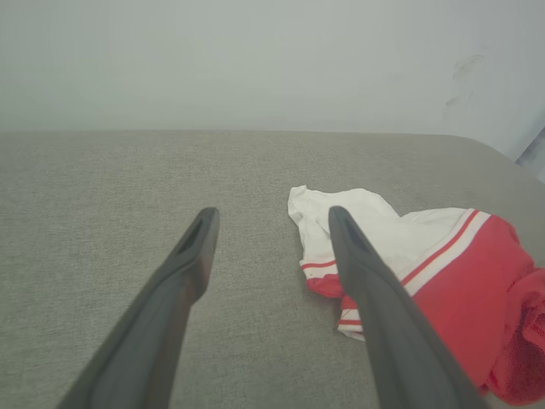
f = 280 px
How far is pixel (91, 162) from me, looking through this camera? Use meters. I'd estimate 0.336 meters.
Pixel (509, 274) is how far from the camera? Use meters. 0.199 meters from the camera.
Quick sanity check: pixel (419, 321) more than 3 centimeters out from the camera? Yep
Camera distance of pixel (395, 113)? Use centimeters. Somewhere near 70.0 centimeters.
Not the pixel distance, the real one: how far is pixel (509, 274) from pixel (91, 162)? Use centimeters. 43.1 centimeters or so.
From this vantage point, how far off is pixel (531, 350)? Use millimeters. Its depth is about 178 millimeters.
